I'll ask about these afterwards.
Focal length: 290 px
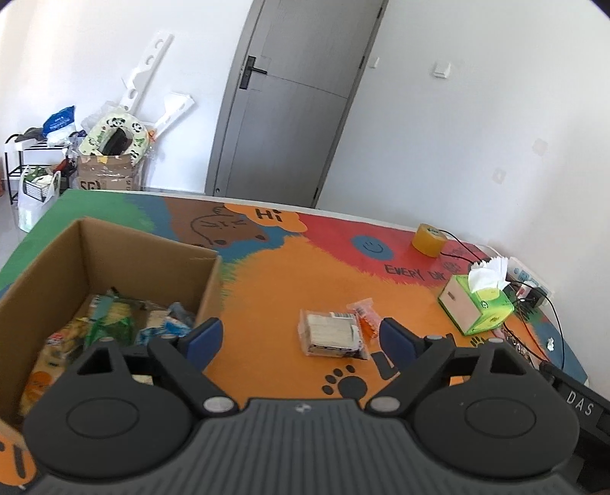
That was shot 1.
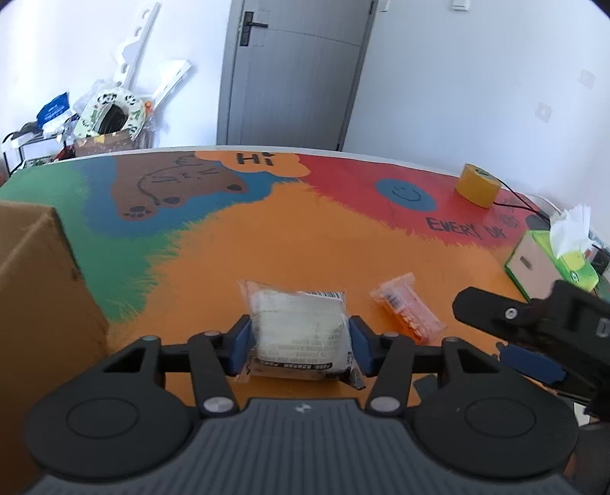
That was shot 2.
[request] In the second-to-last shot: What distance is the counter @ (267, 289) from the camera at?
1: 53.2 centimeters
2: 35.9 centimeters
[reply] 2
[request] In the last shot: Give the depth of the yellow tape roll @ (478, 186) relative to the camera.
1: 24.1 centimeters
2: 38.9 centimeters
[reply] 2
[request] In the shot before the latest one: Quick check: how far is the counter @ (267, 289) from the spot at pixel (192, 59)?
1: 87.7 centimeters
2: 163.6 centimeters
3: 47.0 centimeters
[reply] 2
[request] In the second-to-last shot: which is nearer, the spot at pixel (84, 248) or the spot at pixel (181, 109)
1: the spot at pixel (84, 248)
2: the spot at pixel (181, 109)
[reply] 1
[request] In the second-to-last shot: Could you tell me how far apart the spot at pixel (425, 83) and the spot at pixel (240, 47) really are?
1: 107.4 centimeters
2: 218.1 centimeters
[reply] 1
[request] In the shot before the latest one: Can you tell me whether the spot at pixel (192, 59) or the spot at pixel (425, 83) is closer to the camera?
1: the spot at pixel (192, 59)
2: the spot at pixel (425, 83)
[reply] 2
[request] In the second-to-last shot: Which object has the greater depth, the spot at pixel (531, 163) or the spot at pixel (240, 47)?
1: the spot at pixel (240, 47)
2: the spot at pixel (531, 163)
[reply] 1
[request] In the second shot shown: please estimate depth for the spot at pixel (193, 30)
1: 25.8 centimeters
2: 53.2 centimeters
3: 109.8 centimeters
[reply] 3
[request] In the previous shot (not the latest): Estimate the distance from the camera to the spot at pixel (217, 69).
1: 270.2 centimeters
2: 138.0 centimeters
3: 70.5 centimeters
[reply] 2
